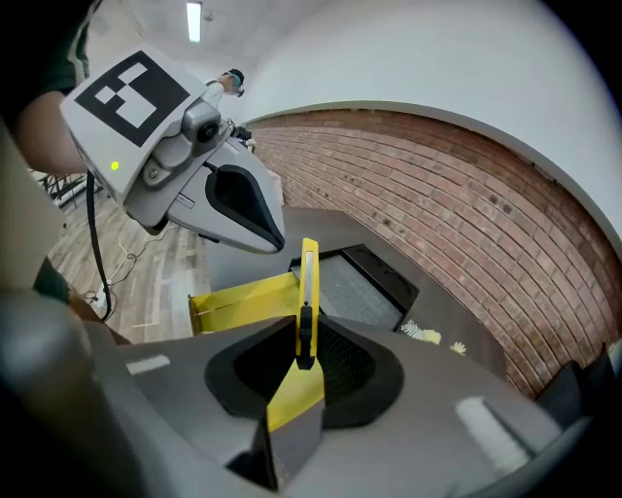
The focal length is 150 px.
**how far away is the black tray located at (364, 283) from the camera in this shot
I need it in cm. Format: JSON**
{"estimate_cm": 30.4}

**the camera and point (304, 179) less than 63 cm apart? Format: JSON**
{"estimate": false}

**I'm trying to figure out how much farther back point (431, 159) is than the knife located at (308, 292). Any idea, in cm? Format: JSON**
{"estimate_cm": 39.9}

**Which is farther out, the box located at (237, 302) or point (287, 219)? Format: JSON**
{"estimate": "point (287, 219)"}

**How far is the box located at (237, 302) to the knife located at (308, 292), in cm? Format: JSON**
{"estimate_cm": 18.9}

**Of point (247, 320) and point (410, 207), which lies nearer to the camera? Format: JSON**
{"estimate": "point (247, 320)"}

**So how far away from us is point (328, 291) in this picture, in cm? Format: JSON**
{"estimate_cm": 25.7}

